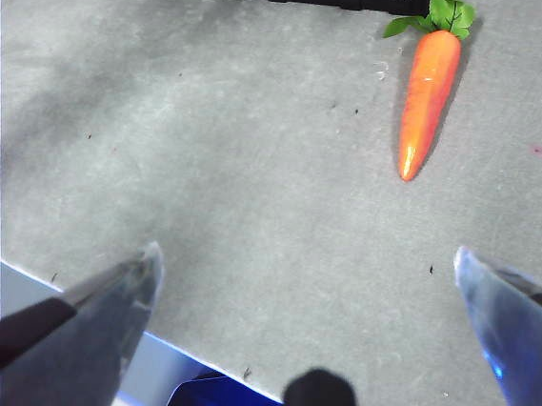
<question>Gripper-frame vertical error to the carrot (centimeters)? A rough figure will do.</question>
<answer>In the tool frame, the up-or-down offset from the tool line to the carrot is 6 centimetres up.</answer>
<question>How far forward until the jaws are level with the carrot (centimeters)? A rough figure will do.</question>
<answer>The fingertips would come level with the carrot after a forward move of 31 centimetres.</answer>
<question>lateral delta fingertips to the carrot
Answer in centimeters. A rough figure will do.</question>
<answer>The side-to-side move that centers the gripper on the carrot is 13 centimetres right.</answer>
